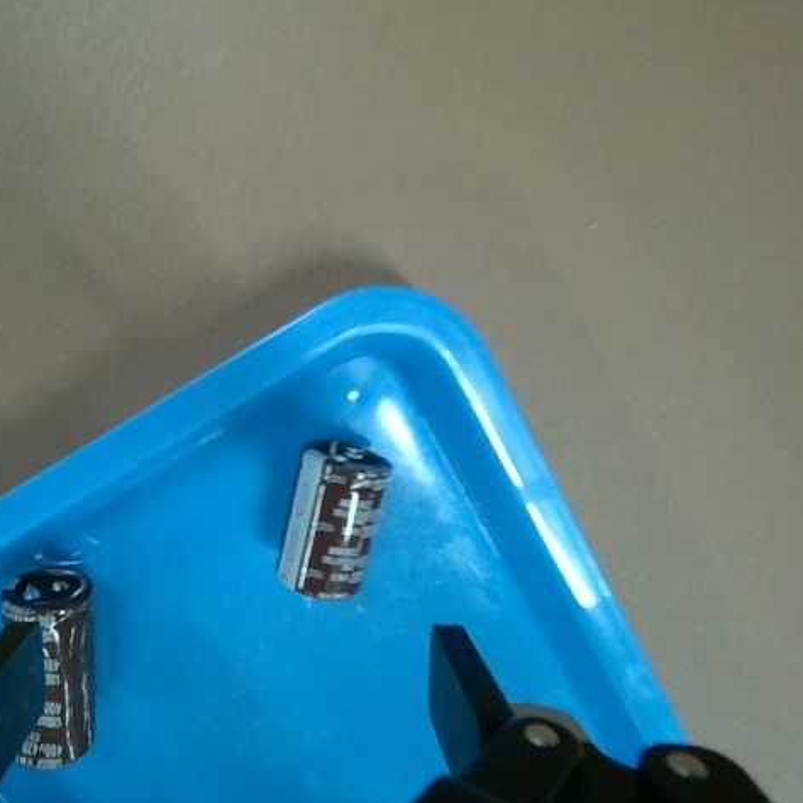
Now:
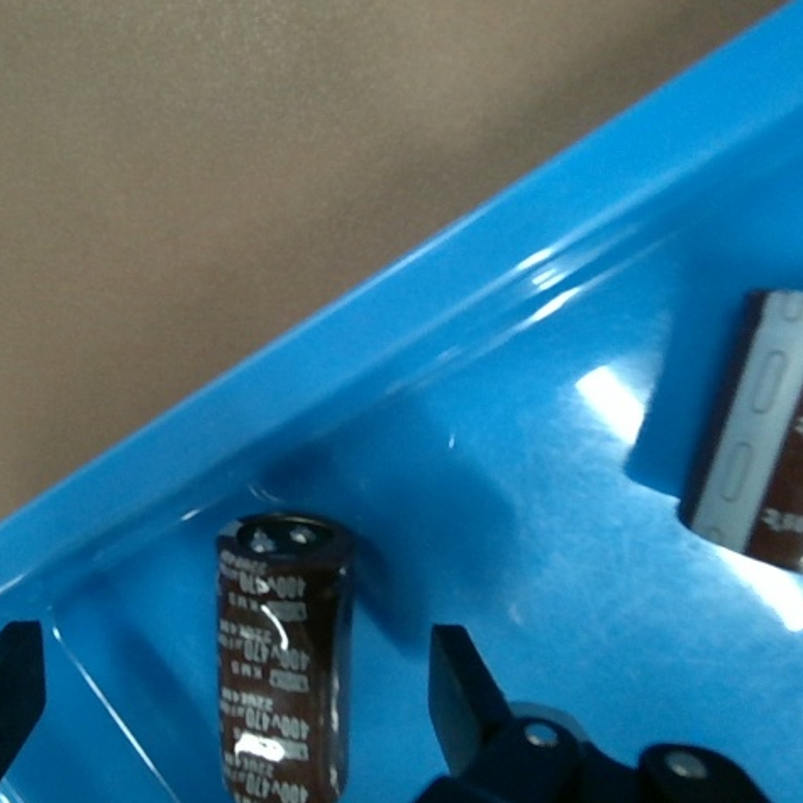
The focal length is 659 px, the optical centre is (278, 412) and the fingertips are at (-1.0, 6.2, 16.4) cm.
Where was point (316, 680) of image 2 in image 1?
[66, 677]
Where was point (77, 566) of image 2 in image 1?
out of view
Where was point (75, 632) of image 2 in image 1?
out of view
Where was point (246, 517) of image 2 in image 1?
[23, 575]
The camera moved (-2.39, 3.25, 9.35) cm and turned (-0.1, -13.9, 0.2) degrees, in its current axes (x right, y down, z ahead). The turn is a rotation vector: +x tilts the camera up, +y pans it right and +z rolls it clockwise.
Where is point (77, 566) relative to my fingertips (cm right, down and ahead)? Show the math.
In image 1: out of view, so can't triangulate
Depth ≈ 14.8 cm
Right of the camera = (x - centre x) * depth / focal length = (77 - 278) * 14.8 / 659 = -4.5 cm
Down from the camera = (y - centre y) * depth / focal length = (566 - 412) * 14.8 / 659 = 3.5 cm
Offset = (right, down, depth) - fingertips = (-4.5, 3.5, 14.8) - (-1.0, 6.2, 16.4) = (-3.5, -2.7, -1.6) cm
If I closed now, would that point be between the fingertips? no
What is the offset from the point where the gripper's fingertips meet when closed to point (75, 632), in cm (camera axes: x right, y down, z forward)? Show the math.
In image 1: out of view, so can't triangulate
Depth ≈ 17.1 cm
Right of the camera = (x - centre x) * depth / focal length = (75 - 278) * 17.1 / 659 = -5.3 cm
Down from the camera = (y - centre y) * depth / focal length = (632 - 412) * 17.1 / 659 = 5.7 cm
Offset = (right, down, depth) - fingertips = (-5.3, 5.7, 17.1) - (-1.0, 6.2, 16.4) = (-4.3, -0.5, 0.7) cm
If I closed now, would that point be between the fingertips? maybe
